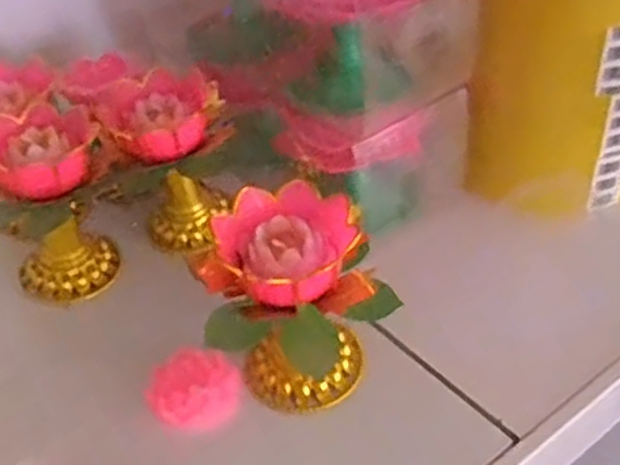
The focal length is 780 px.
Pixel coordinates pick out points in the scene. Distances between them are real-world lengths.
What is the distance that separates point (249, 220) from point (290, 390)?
0.097 metres

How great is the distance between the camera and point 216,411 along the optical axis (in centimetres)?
41.4

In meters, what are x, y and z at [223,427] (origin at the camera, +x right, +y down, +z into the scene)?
(-0.046, 0.104, 0.413)

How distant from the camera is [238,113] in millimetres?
493

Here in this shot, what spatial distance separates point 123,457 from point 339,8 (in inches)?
10.71

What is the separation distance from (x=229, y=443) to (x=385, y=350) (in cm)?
9.8

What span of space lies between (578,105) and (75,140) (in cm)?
30.8

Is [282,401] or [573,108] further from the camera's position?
[573,108]

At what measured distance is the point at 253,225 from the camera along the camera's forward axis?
0.379 m

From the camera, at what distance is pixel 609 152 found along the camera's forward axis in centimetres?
48.2

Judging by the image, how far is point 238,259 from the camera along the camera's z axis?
1.237ft

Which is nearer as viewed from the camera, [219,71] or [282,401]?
[282,401]

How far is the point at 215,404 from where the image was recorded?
41.5 cm

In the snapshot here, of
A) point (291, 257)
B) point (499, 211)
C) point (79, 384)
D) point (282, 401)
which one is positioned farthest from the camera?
point (499, 211)

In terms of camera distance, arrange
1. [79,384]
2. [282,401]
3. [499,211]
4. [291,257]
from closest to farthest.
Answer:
[291,257], [282,401], [79,384], [499,211]

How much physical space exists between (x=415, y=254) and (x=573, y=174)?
0.113 meters

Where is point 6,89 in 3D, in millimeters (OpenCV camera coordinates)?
(-199, -94, 508)

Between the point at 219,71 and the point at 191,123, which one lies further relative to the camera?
the point at 219,71

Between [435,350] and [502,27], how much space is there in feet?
0.697

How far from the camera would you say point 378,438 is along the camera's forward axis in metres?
0.421

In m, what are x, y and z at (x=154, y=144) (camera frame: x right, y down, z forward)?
(-0.092, -0.052, 0.457)

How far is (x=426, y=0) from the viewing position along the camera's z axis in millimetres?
444

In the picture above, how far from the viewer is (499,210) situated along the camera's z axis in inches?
20.18
